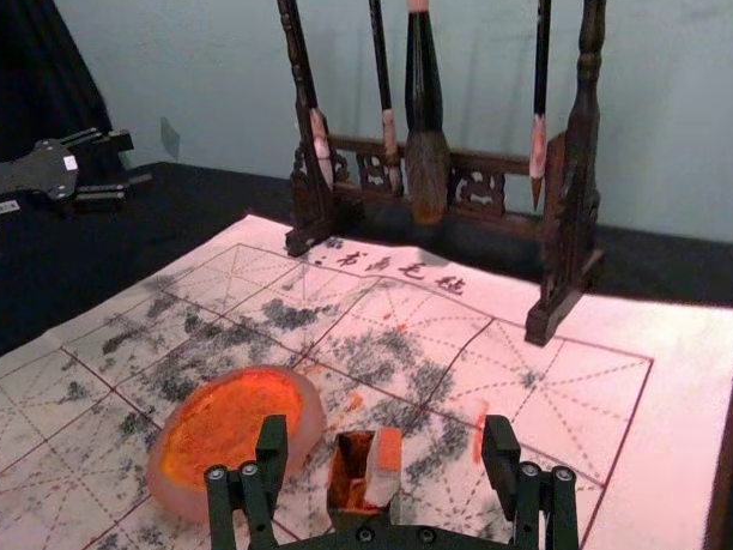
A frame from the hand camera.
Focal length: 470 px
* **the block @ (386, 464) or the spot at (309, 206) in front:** the block @ (386, 464)
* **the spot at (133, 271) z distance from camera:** 49.6 centimetres
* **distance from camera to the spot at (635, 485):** 21.8 centimetres
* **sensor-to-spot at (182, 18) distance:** 64.8 centimetres
